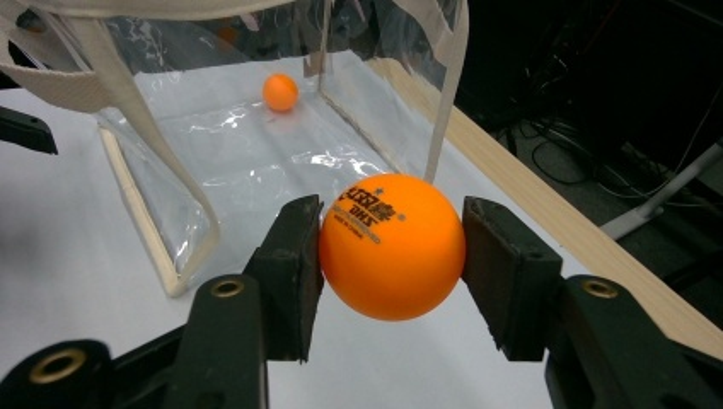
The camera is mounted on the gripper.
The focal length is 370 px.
[request] Quick check: how far is the orange ball @ column 393, row 247 from the point at column 468, row 101 in millimetres?
[reply] 1620
[request] How far from the camera would you say the orange ball @ column 393, row 247 is in millimetres?
[reply] 70
[request] Which one is closer to the lens, the point at column 169, row 254 or the point at column 468, row 101, in this image?
[reply] point at column 169, row 254
